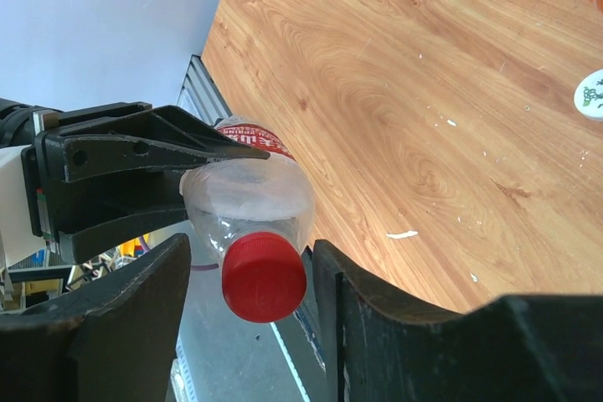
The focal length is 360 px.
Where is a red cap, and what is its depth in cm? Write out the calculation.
Location: (264, 280)
Edges: (264, 232), (264, 322)
Apparent span = 322 - 232 = 90 px
Physical span: about 3.3 cm
Distance from the camera = focal length * physical span / apparent span = 360 * 3.3 / 90 = 13.2 cm
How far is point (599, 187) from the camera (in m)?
0.22
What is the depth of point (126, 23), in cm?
64.9
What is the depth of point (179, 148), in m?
0.20
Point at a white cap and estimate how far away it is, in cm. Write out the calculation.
Location: (600, 91)
Edges: (598, 70), (598, 121)
Apparent span = 121 - 70 = 51 px
Physical span: about 2.9 cm
Distance from the camera = focal length * physical span / apparent span = 360 * 2.9 / 51 = 20.5 cm
